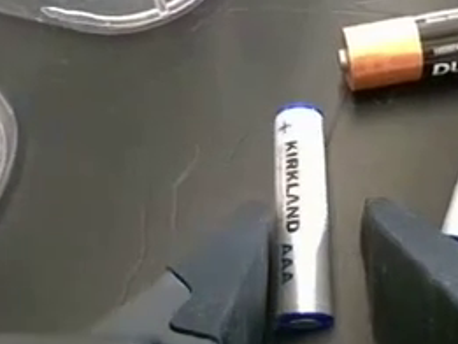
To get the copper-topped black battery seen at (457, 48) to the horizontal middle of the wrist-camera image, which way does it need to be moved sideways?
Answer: left
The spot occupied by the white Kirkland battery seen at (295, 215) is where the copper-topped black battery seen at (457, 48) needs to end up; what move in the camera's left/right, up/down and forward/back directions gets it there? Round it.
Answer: 3 centimeters to the left, 3 centimeters down, 1 centimeter back
